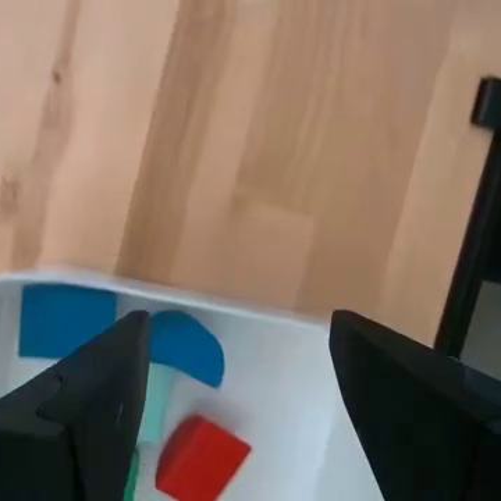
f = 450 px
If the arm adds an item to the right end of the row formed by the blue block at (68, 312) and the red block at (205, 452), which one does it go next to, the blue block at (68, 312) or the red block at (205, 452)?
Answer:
the red block
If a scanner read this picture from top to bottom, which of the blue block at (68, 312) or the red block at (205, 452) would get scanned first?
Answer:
the blue block
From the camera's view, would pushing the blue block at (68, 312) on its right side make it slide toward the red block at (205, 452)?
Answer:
no
